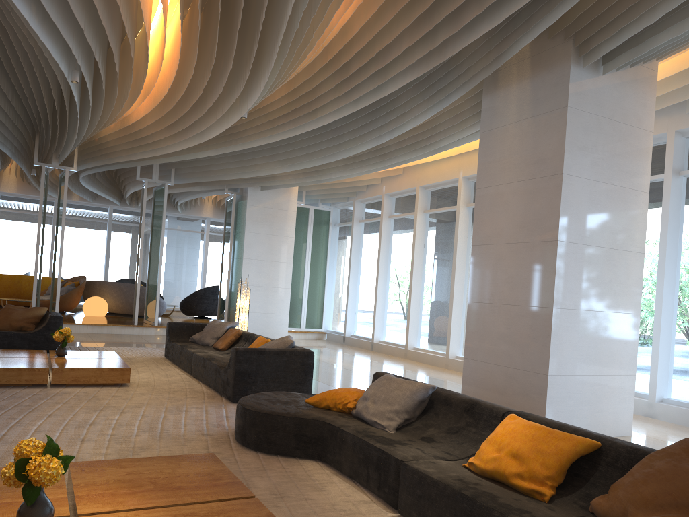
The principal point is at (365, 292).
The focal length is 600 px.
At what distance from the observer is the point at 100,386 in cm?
666

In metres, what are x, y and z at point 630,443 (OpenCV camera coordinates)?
(1.35, 0.77, 3.05)

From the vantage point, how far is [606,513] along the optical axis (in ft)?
8.67

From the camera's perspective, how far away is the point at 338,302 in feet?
50.4

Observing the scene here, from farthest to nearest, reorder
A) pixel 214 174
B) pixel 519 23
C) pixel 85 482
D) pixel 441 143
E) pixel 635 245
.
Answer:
pixel 214 174 > pixel 441 143 > pixel 635 245 > pixel 519 23 > pixel 85 482

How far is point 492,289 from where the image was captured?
6272 mm

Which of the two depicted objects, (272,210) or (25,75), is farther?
(272,210)

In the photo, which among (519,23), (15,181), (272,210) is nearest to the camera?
(519,23)

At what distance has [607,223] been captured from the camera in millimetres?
5850

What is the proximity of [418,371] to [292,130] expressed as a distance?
446 cm

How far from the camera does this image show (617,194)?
5.90 m

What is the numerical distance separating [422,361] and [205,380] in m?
5.35

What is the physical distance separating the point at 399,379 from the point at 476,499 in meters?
1.70

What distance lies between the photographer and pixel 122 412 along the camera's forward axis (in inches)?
215

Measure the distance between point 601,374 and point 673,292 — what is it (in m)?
2.20

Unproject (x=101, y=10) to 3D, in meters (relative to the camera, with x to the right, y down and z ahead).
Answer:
(-2.58, -2.77, 5.85)

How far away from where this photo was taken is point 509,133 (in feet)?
20.4

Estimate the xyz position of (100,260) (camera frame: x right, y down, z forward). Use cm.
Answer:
(-864, -105, 1949)

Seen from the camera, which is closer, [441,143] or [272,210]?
[441,143]

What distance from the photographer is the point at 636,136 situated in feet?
19.7

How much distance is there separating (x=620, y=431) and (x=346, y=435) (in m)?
3.41

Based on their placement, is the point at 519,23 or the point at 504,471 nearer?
the point at 504,471

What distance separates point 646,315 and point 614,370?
81.9 inches
